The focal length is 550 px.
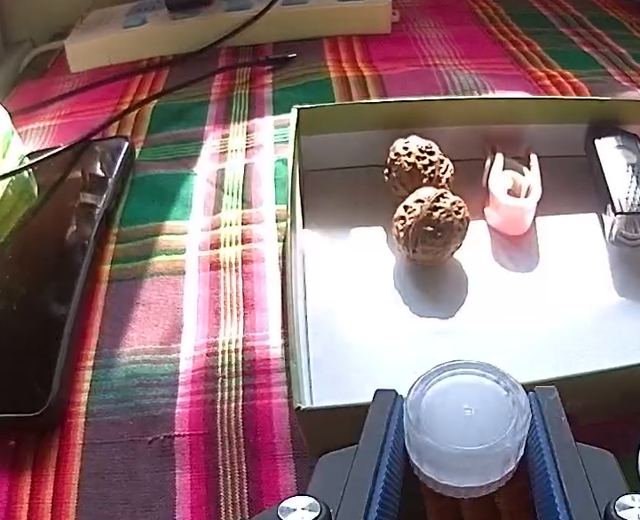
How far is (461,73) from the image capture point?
1.064 ft

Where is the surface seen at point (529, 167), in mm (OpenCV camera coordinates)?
(91, -42, 226)

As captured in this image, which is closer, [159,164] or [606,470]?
[606,470]

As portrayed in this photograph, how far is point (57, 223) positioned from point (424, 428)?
0.673ft

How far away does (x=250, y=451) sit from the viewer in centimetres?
16.5

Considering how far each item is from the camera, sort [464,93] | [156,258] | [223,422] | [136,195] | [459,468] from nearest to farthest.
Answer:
1. [459,468]
2. [223,422]
3. [156,258]
4. [136,195]
5. [464,93]

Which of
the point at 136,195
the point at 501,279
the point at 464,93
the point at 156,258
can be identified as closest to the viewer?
the point at 501,279

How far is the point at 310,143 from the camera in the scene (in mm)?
245

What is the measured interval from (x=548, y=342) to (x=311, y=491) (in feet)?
0.404

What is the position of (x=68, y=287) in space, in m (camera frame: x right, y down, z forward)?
(-0.104, 0.011, 0.208)

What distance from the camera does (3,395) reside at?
0.176 metres

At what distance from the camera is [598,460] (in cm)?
8.3

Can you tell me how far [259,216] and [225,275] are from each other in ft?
0.113

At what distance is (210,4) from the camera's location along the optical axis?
38.4 centimetres

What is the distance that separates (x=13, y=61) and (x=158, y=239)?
342 mm

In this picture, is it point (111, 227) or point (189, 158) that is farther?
point (189, 158)

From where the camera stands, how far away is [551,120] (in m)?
0.236

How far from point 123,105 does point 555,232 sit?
0.903 feet

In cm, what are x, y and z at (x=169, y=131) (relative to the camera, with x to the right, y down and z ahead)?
(-8.9, -7.2, 30.2)

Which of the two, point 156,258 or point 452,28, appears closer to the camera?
point 156,258

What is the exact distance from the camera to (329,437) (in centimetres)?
14.2

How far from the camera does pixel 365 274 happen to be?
208 millimetres

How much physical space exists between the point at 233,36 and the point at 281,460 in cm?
31.2
